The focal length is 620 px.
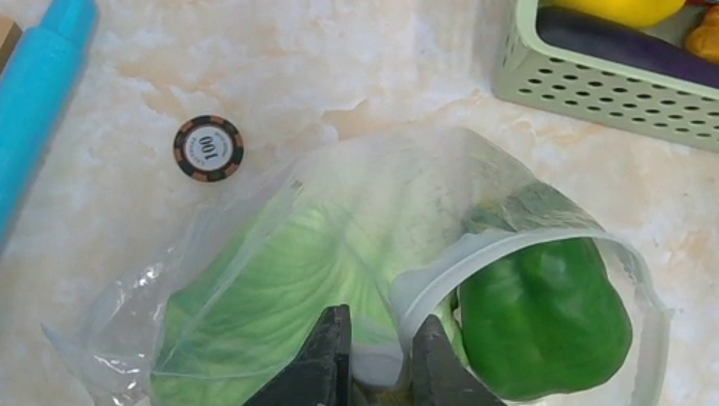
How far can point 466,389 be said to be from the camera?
0.304 ft

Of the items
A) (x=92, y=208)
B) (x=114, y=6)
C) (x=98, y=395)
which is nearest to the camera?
(x=98, y=395)

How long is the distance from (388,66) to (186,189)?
0.471ft

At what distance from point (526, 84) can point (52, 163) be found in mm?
274

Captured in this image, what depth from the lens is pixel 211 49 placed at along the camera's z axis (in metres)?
0.383

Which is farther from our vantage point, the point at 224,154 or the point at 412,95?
the point at 412,95

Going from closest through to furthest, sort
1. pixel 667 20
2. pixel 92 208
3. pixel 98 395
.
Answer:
pixel 98 395, pixel 92 208, pixel 667 20

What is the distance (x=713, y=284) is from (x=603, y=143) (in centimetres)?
11.6

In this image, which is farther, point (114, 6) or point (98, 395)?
point (114, 6)

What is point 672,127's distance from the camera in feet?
1.243

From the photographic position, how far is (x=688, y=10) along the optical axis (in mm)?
425

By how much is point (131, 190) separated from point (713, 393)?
37.3 centimetres

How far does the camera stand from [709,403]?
14.56 inches

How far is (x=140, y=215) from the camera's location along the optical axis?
0.356m

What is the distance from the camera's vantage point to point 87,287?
0.344m

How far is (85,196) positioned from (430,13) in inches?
9.31

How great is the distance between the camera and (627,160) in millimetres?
400

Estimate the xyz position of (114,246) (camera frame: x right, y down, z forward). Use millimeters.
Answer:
(-136, 25, 351)

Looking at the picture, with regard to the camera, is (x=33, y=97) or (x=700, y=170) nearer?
(x=33, y=97)

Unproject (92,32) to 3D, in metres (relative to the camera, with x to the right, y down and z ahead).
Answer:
(-0.156, -0.099, 0.377)

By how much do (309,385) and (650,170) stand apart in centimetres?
36.7

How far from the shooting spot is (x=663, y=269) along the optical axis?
1.266 feet

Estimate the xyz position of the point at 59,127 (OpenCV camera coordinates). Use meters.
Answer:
(-0.170, -0.042, 0.362)
